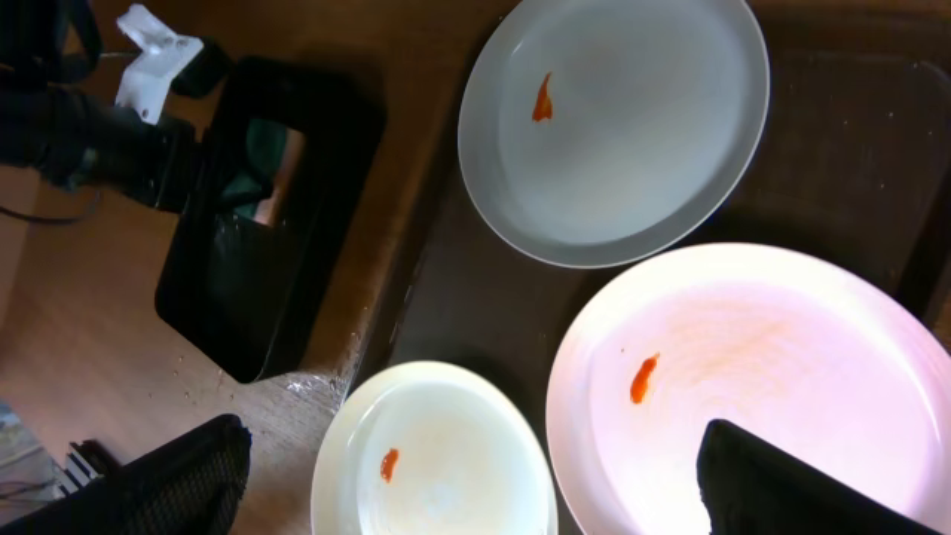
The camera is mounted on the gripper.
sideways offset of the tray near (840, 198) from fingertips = 0.192 m right
